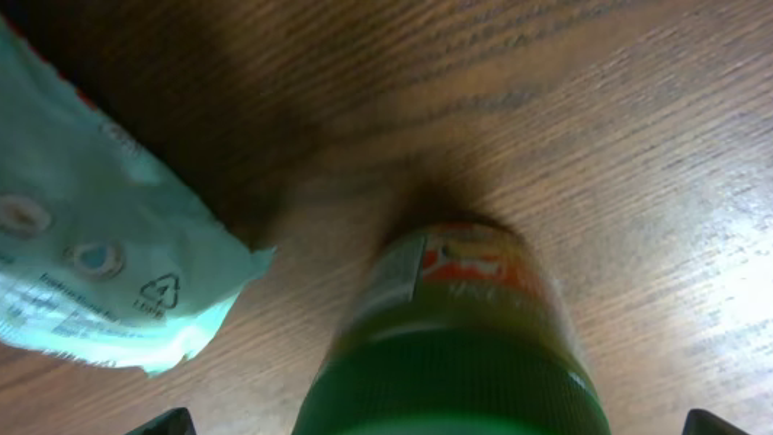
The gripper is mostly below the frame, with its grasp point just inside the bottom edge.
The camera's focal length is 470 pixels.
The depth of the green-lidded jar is 0.069 m.
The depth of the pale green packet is 0.116 m.
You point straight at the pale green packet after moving 0.081 m to the left and 0.021 m up.
